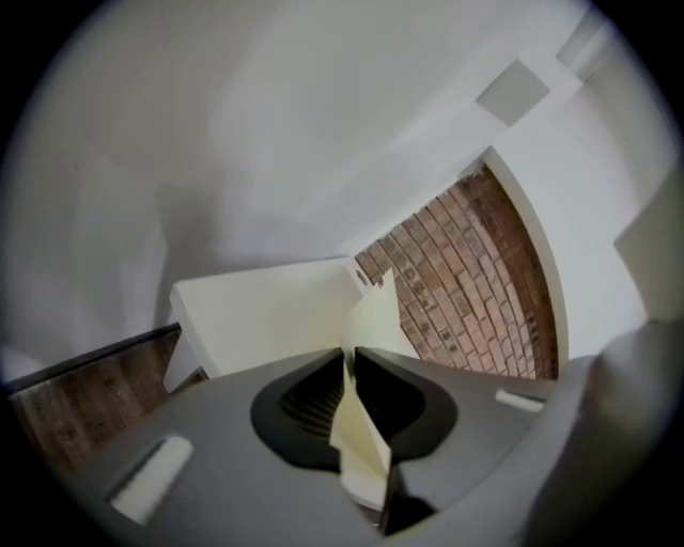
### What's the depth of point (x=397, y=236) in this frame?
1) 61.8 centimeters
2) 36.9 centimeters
1

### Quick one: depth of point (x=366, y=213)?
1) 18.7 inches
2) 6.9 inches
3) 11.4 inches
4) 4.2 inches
1

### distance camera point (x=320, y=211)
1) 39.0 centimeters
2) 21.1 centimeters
1

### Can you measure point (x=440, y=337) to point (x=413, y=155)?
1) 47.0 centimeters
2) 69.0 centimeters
2

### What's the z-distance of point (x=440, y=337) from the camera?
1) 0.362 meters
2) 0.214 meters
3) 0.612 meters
3

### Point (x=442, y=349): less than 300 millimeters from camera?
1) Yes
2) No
2

